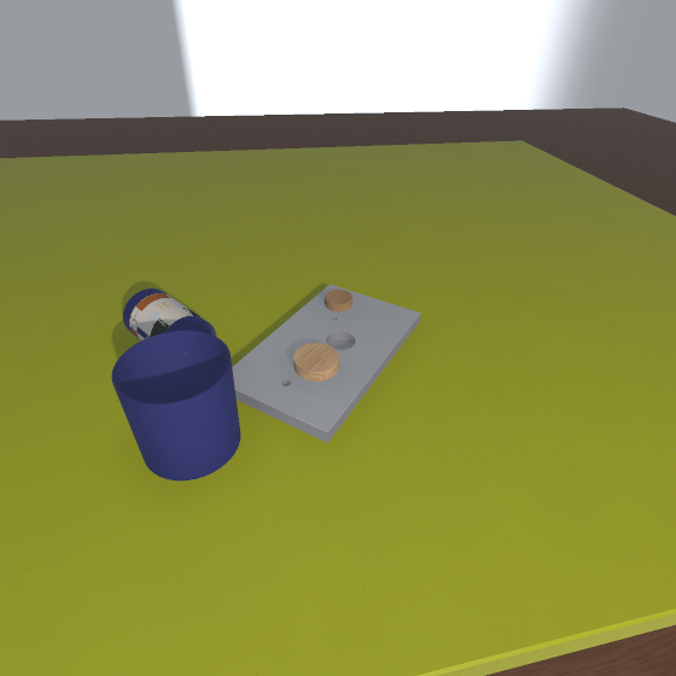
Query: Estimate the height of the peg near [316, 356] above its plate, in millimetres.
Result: 12
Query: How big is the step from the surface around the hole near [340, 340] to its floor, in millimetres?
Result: 11
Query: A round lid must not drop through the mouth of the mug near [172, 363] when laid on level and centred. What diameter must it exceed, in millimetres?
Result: 85
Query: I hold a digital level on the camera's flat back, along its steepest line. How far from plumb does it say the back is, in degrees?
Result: 37
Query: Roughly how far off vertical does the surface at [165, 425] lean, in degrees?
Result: 1
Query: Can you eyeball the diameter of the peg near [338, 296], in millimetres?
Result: 33
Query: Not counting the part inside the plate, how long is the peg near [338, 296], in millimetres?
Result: 11
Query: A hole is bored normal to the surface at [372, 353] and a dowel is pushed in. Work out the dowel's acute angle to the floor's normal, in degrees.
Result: 0
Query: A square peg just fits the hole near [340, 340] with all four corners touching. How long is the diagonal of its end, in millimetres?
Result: 32
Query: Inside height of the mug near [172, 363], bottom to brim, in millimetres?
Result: 81
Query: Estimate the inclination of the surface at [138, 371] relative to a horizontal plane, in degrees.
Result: 89
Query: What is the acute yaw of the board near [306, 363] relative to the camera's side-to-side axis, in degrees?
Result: 60
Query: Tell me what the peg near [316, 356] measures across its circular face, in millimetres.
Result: 46
